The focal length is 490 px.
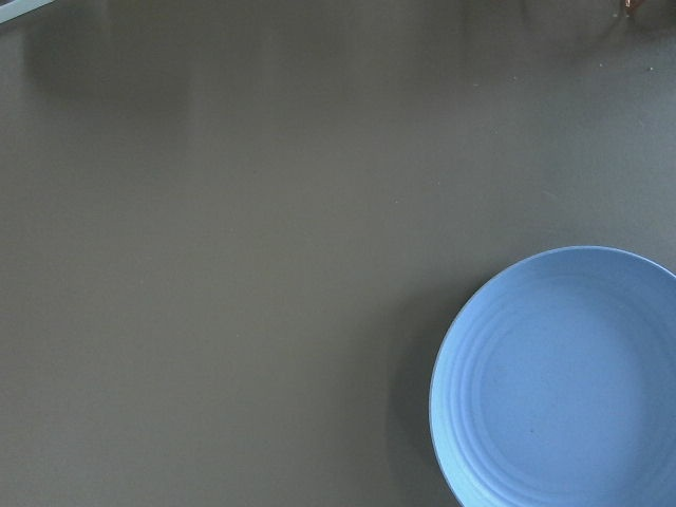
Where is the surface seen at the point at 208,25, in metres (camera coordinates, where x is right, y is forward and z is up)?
(-0.096, 0.363, 0.171)

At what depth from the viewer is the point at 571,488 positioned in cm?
36.2

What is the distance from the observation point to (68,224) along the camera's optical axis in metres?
0.357

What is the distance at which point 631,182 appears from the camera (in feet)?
1.236

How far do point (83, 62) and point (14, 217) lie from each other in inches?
4.86

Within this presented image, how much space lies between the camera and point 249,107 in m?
0.364

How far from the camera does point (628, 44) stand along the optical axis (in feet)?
1.239

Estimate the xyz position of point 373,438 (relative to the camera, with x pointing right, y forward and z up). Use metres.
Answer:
(0.026, 0.367, -0.136)

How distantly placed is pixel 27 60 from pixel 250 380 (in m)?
0.286

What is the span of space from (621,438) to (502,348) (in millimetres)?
112

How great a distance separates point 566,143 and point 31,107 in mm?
399

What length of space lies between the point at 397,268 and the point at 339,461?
149mm

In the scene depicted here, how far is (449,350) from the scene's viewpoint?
1.157 feet

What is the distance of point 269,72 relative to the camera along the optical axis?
365 mm

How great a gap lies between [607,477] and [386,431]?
16.8cm

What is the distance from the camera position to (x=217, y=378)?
361mm

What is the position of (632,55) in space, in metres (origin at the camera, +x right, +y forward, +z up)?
(0.227, 0.378, 0.155)

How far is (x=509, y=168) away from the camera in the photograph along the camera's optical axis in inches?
14.66
